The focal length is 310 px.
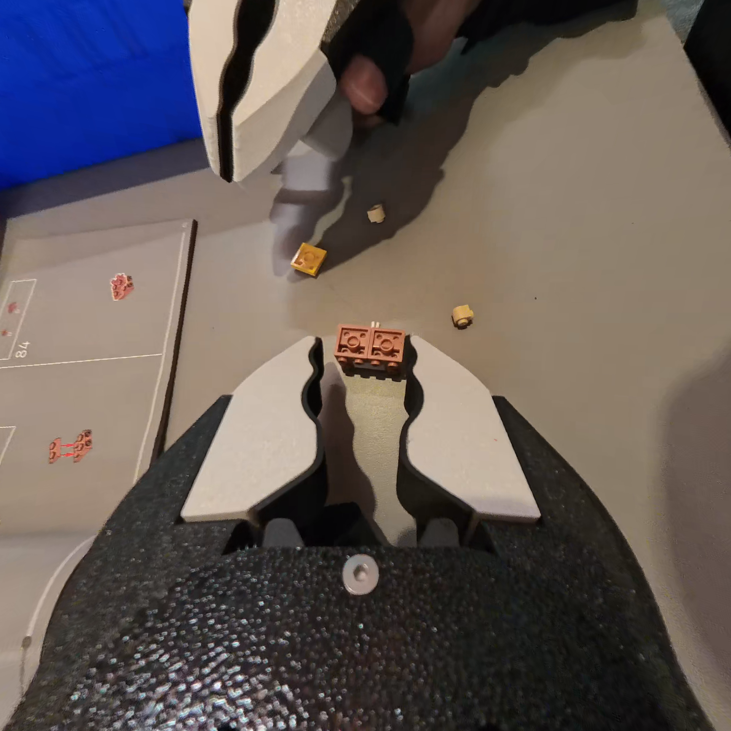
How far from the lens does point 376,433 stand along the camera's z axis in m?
0.147

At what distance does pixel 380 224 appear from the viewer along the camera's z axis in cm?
18.5

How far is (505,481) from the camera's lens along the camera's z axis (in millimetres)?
68

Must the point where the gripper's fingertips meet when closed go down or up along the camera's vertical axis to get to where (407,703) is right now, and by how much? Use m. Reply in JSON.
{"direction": "down", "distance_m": 0.052}

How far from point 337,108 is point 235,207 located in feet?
0.316

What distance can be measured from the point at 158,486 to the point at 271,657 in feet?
0.141

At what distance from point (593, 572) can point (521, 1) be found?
311mm

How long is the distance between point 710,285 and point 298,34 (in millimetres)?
213

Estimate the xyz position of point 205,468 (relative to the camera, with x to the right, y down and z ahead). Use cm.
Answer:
(-3.7, 2.4, 7.0)

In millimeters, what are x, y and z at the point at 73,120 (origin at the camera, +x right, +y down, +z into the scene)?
(-189, -159, 198)

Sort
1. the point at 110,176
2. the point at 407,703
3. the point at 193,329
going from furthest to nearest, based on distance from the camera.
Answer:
the point at 110,176
the point at 193,329
the point at 407,703

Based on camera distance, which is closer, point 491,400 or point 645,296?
point 491,400

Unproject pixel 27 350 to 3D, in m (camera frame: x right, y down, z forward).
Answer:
(-0.200, -0.009, 0.182)

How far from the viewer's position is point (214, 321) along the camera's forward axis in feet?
0.581

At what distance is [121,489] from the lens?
14.7 cm

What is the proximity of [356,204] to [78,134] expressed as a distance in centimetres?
19.6

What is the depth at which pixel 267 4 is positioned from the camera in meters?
0.119

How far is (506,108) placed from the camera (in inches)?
7.98

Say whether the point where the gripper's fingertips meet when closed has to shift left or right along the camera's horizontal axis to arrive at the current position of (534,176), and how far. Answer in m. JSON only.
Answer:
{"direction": "right", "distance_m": 0.102}

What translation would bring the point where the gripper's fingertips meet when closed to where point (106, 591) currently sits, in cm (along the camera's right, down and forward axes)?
(-4.1, 4.8, -9.3)

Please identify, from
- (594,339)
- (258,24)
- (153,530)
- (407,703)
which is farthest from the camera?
(594,339)

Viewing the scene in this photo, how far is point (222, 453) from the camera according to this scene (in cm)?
7.4

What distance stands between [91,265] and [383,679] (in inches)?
10.22

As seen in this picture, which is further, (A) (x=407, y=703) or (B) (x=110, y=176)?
(B) (x=110, y=176)

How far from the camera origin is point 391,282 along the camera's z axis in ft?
0.565

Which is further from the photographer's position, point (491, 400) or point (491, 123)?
point (491, 123)

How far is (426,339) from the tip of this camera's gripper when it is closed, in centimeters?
3.7
